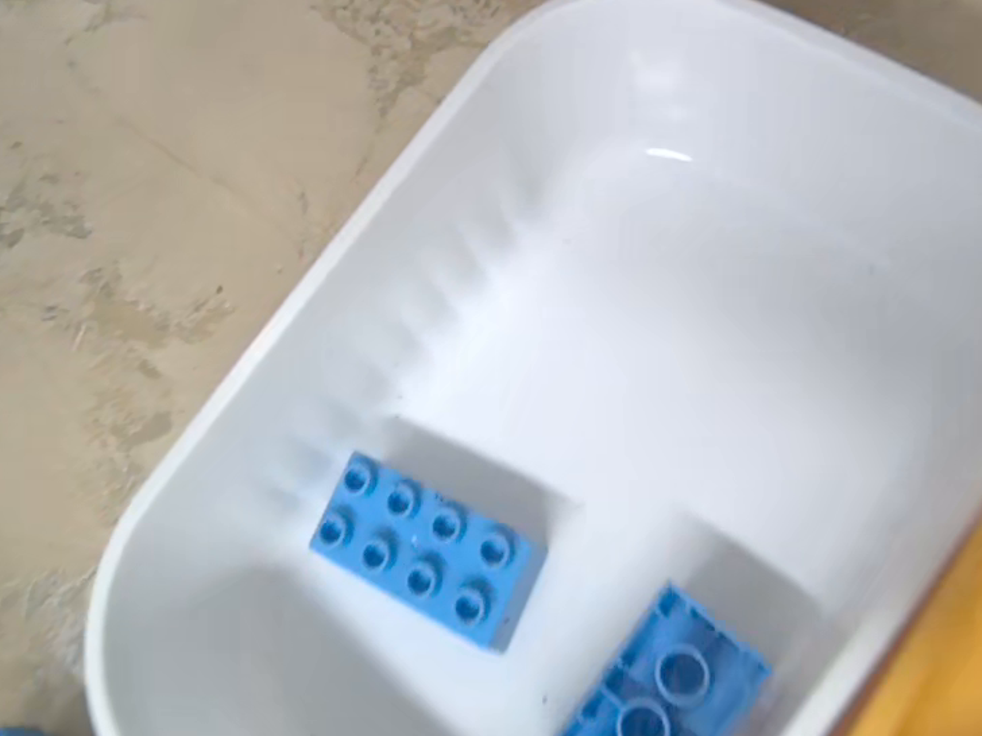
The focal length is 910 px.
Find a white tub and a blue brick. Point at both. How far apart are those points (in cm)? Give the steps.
White tub: pixel (694, 306), depth ≈ 28.1 cm
Blue brick: pixel (433, 554), depth ≈ 26.2 cm
Difference across the image ≈ 10.5 cm
Depth difference = 28.1 - 26.2 = 1.9 cm
Total distance = √(difference across the image² + depth difference²) = √(10.5² + 1.9²) = 10.7 cm
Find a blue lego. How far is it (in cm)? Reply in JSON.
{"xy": [685, 677], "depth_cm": 23.0}
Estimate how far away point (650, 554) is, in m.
0.261
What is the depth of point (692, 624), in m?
0.233
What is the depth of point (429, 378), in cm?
30.0
